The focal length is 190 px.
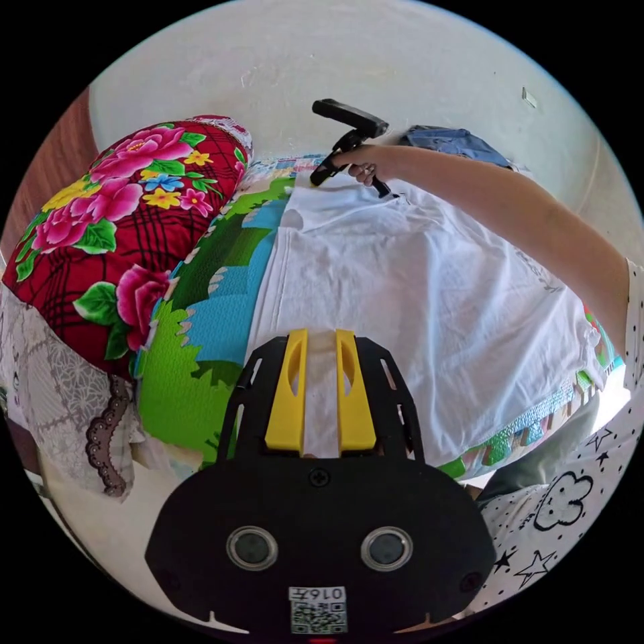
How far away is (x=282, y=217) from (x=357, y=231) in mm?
134

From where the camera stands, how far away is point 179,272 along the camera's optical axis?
22.9cm

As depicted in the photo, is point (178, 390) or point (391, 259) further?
point (391, 259)

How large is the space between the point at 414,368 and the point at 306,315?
4.85 inches

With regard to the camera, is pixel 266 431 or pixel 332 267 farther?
pixel 332 267

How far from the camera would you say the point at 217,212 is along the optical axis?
29.8 centimetres

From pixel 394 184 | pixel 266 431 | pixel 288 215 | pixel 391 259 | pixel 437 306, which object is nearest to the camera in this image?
pixel 266 431

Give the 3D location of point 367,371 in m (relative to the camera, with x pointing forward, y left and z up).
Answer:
(0.089, -0.021, -0.021)

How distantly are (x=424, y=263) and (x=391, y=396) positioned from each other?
221 mm

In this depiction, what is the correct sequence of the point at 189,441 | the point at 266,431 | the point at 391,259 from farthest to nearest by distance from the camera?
the point at 391,259 → the point at 189,441 → the point at 266,431

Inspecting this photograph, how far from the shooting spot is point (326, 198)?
0.314m

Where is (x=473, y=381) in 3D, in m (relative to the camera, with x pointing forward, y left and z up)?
(0.160, -0.158, -0.056)

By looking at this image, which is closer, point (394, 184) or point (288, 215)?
point (288, 215)

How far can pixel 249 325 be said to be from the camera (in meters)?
0.194

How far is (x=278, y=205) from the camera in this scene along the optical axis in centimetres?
33.1

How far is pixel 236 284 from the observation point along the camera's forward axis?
22.0 centimetres

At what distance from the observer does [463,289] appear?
0.217 meters

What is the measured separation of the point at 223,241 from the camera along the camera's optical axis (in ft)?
0.882

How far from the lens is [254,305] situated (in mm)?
206

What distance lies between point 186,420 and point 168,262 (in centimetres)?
20.1

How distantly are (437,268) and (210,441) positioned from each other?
0.336 meters

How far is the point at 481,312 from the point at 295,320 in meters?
0.233

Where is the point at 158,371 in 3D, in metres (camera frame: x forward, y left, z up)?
(0.162, 0.188, -0.049)
